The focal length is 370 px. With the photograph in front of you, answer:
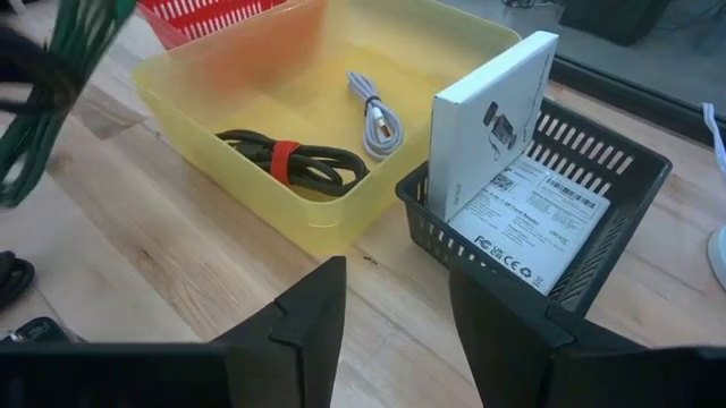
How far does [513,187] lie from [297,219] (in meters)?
0.156

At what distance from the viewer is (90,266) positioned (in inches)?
8.97

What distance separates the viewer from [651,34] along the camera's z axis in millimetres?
2392

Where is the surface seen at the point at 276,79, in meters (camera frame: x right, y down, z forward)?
(-0.086, -0.122, 0.354)

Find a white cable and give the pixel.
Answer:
(378, 119)

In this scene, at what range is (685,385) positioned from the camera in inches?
1.47

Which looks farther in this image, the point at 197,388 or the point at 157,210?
the point at 157,210

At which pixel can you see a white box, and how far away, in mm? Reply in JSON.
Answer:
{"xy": [498, 125], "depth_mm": 226}

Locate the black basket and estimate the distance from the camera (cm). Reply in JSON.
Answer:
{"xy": [590, 170], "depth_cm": 27.1}

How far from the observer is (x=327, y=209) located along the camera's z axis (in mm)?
188

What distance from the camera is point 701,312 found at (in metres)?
0.233

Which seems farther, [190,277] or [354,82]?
[354,82]

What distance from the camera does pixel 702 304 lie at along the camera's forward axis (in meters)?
0.236

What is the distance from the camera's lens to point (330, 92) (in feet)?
1.166

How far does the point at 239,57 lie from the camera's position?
1.017ft

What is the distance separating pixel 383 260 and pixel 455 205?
2.29 inches

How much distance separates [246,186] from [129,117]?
0.172 metres

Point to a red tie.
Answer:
(280, 159)

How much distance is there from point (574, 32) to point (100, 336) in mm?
2896

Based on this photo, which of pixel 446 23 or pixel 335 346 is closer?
pixel 335 346

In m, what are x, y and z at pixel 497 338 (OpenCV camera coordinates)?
(0.028, 0.028, 0.077)
